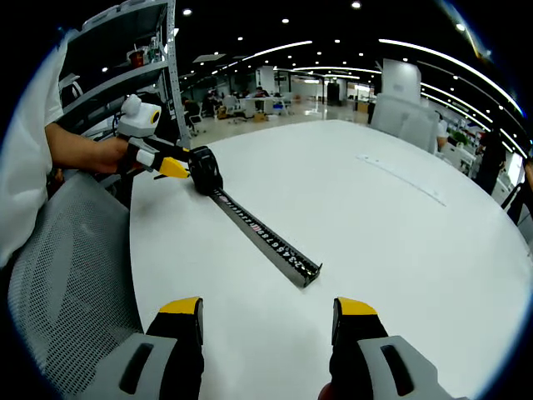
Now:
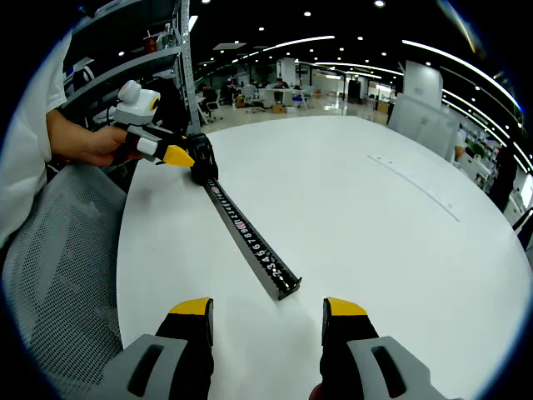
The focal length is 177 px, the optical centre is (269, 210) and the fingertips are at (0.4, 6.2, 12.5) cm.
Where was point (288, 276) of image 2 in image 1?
[309, 265]
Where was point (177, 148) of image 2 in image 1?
[173, 161]
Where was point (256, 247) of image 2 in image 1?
[275, 244]
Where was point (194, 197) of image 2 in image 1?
[202, 206]
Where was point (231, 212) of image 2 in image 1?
[244, 218]
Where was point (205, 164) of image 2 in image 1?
[209, 175]
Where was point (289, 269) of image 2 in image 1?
[309, 259]
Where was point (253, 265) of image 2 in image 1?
[275, 260]
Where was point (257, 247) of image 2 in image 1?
[276, 244]
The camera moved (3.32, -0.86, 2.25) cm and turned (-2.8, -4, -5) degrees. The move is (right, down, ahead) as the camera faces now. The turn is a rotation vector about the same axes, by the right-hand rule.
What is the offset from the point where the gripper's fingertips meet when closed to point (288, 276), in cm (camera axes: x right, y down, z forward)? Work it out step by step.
Match in image 1: (309, 265)
Lens distortion: small
With the camera's turn undone = (309, 265) rotated by (2.8, 4, 5) degrees = (317, 260)
Disparity in x = 317 - 288 = 29 px
Pixels from centre = 317 - 269 = 48 px
Depth = (focal length * move right - pixels from centre * move ahead) / disparity = (177 * 3.32 - 48 * 2.25) / 29 = (587.64 - 108) / 29 = 479.64 / 29 = 16.5 cm
Right of the camera ≈ 1.8 cm
Down from the camera ≈ 6.6 cm
From the fingertips = (right, down, depth) - fingertips = (1.8, 6.6, 16.5) - (0.4, 6.2, 12.5) = (1.4, 0.4, 4.0) cm
Between the fingers? no
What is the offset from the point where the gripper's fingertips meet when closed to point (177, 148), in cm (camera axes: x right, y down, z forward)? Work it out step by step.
Match in image 1: (173, 161)
Lens distortion: too large to triangulate
Depth ≈ 22.6 cm
Right of the camera ≈ -13.7 cm
Down from the camera ≈ -9.2 cm
From the fingertips = (right, down, depth) - fingertips = (-13.7, -9.2, 22.6) - (0.4, 6.2, 12.5) = (-14.1, -15.4, 10.1) cm
Between the fingers? no
